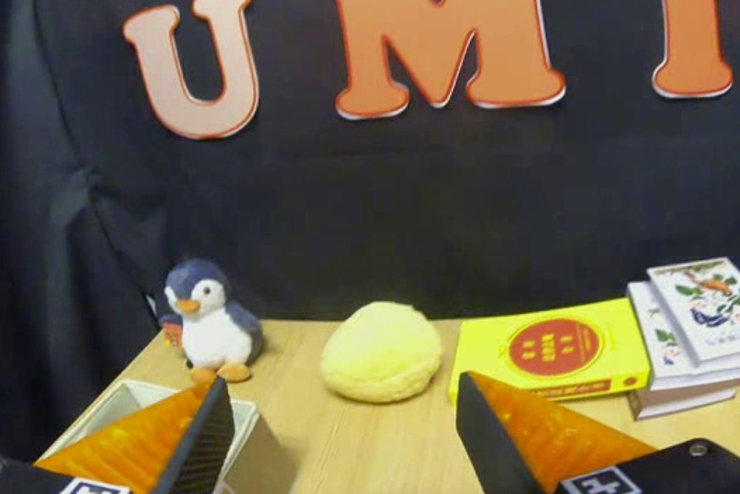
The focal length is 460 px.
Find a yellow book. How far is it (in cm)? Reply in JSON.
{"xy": [569, 351], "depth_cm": 53.9}
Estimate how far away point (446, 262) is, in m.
0.82
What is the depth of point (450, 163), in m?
0.75
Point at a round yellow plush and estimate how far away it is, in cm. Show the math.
Position in the image: (380, 355)
Opposite edges: (322, 351), (441, 351)
Size in pixels = 441 - 322 = 119 px
Real size ~ 15.8 cm
Distance = focal length * real size / size in pixels = 460 * 15.8 / 119 = 61.1 cm
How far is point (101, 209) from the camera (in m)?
1.05
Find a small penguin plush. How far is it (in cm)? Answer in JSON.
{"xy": [218, 337], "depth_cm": 67.4}
